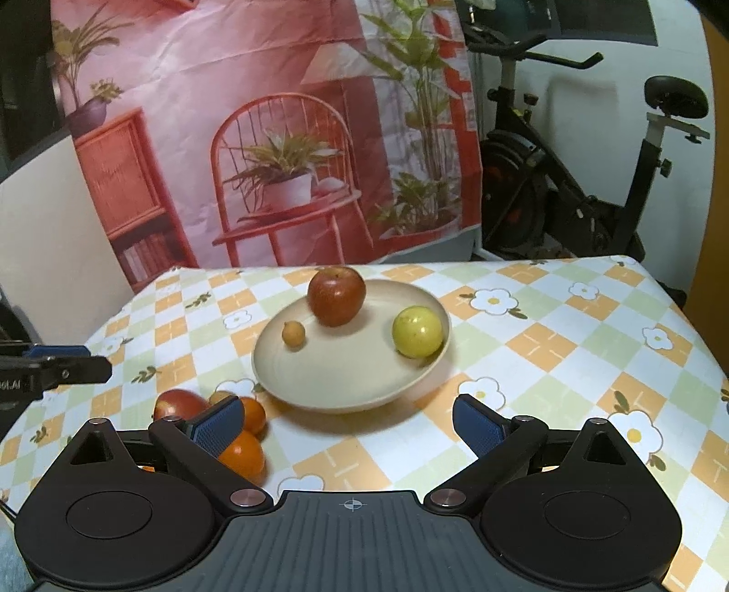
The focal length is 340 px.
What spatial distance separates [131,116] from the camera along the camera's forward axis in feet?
2.03

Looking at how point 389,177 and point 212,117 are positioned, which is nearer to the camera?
point 212,117

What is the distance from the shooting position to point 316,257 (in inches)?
41.01

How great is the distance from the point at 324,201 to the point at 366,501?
3.244ft

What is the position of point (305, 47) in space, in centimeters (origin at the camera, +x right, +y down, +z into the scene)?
(-11.9, -74.6, 71.0)

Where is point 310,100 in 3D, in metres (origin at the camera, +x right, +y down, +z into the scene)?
(-0.105, -0.604, 0.802)

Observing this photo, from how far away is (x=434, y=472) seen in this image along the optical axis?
21.8 cm

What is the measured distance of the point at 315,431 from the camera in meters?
0.27

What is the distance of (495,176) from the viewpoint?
45.57 inches

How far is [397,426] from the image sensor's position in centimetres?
25.9

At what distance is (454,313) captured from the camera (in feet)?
1.19

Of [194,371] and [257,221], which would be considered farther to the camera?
[257,221]

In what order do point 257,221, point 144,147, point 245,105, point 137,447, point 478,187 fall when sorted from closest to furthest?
point 137,447
point 144,147
point 245,105
point 257,221
point 478,187

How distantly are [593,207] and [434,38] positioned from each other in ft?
2.42

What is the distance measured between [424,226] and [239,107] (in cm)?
73.1

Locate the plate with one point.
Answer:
[346, 401]

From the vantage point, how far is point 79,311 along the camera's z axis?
101.5 centimetres

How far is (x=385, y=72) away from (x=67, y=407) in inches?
44.19
